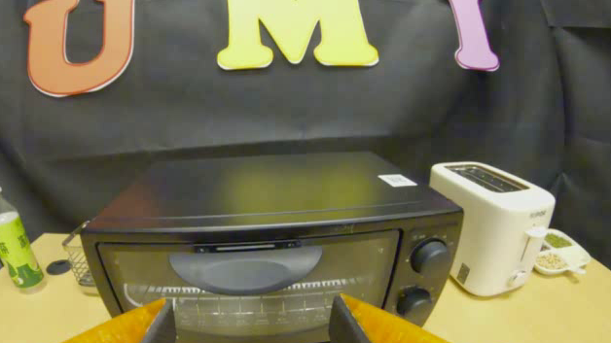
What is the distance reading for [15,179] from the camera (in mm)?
498

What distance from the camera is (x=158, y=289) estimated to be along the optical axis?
0.730 feet

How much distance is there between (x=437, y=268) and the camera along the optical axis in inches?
9.66

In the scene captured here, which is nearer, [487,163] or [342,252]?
[342,252]

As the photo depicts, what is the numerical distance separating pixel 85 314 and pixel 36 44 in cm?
66.1

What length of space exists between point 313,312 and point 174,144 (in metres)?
0.450

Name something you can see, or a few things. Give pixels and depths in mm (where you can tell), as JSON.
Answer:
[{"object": "white pop-up toaster", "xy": [497, 224], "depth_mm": 333}, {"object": "green-labelled bottle", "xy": [13, 239], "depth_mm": 295}, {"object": "small wire basket", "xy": [79, 258]}, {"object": "black toaster oven", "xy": [268, 249], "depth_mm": 215}]

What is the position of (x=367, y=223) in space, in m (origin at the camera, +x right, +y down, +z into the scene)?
(0.046, 0.043, 0.229)

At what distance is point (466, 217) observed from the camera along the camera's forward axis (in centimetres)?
39.4

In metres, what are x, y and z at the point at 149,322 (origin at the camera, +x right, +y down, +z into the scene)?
(-0.065, 0.074, 0.110)

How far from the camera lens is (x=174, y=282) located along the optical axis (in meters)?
0.222

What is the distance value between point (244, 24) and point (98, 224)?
55.4 centimetres

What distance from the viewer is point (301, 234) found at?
0.220m

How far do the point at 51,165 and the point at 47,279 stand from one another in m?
0.292

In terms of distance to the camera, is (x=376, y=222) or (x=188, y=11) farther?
(x=188, y=11)

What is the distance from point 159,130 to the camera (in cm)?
55.8

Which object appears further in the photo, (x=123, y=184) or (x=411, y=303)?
(x=123, y=184)

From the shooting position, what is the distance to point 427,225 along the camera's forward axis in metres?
0.241
